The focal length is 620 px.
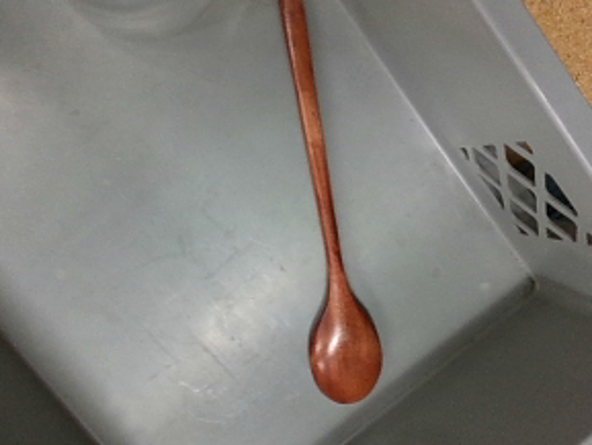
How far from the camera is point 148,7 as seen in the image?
333 mm

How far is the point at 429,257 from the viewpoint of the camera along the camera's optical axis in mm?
361

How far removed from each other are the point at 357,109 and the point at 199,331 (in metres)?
0.152

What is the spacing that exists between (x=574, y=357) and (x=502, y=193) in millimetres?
89

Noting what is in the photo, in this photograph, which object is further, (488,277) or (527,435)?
(488,277)

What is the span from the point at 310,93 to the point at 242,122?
40 mm

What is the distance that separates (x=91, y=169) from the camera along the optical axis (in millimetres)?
337

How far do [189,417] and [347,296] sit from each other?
0.112 m

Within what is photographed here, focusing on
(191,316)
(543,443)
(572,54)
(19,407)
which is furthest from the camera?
(572,54)

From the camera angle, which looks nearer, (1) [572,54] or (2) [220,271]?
(2) [220,271]

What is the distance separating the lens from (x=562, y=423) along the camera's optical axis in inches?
10.90

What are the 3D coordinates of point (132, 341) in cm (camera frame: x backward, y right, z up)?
(-34.7, -9.0, -6.6)

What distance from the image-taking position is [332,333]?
348 millimetres

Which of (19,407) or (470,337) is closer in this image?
(19,407)

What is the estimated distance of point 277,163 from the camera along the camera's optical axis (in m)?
0.347

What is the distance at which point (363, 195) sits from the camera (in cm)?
35.4

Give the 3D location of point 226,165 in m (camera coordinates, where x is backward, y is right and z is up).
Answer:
(-0.344, -0.038, 0.032)

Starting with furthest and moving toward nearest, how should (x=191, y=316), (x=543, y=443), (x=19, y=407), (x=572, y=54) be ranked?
(x=572, y=54) → (x=191, y=316) → (x=19, y=407) → (x=543, y=443)

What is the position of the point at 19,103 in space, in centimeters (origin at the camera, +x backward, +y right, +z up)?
(-33.1, -14.4, 6.2)

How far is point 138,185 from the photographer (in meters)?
0.340

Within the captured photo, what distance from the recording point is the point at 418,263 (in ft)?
1.183

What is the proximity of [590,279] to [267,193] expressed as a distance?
0.563 feet

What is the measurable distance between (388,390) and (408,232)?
0.093 m
